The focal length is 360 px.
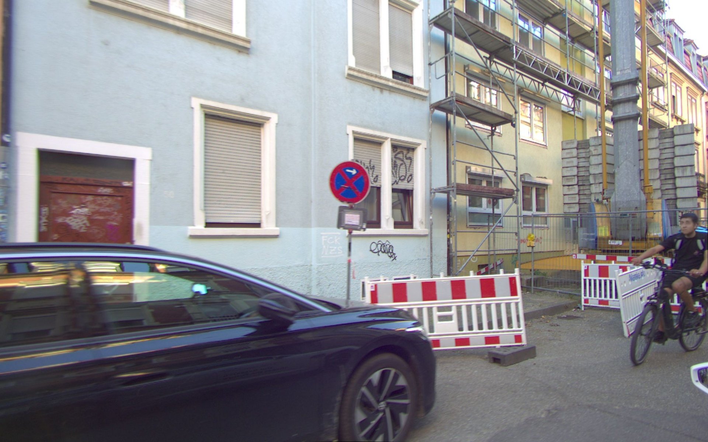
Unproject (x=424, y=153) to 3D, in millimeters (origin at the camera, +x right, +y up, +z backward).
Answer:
(1675, 1669, -8991)

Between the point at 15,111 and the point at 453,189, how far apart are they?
8124 millimetres

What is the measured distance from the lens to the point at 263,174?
6855 millimetres

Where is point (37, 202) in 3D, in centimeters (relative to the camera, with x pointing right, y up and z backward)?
(-444, 28, -505)

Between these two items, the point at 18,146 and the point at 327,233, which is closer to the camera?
the point at 18,146

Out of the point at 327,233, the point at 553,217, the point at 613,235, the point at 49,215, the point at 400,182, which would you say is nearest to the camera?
the point at 49,215

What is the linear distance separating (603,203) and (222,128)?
1010 cm

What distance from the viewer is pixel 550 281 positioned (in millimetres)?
10272

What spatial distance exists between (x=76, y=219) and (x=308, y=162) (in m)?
3.89

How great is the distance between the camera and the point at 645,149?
1060cm

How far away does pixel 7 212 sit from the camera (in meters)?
4.72

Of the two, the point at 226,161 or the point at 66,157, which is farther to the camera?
the point at 226,161

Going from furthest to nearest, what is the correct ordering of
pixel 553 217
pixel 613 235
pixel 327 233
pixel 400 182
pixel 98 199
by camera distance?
pixel 553 217
pixel 613 235
pixel 400 182
pixel 327 233
pixel 98 199

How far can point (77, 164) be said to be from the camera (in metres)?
5.34

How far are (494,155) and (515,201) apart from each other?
5.71 ft

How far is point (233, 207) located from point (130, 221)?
5.31 ft

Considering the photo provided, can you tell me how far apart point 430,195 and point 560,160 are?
228 inches

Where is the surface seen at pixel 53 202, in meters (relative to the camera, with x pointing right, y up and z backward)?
(-4.30, 0.30, -5.15)

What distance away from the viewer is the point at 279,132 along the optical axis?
700 cm

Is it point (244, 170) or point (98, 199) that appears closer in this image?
point (98, 199)

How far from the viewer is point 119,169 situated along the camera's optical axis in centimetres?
559

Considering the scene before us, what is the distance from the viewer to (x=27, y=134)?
4.85 meters

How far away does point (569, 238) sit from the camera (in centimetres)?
1416
